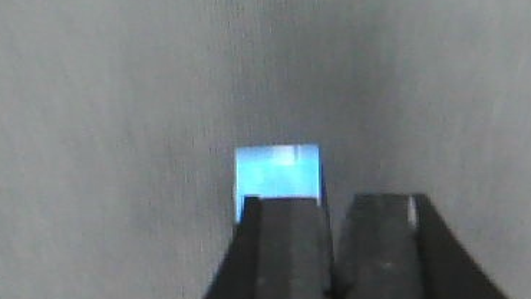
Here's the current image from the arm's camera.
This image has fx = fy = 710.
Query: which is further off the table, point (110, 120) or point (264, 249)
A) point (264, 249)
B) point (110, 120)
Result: A
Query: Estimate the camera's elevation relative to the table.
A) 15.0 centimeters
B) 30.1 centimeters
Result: B
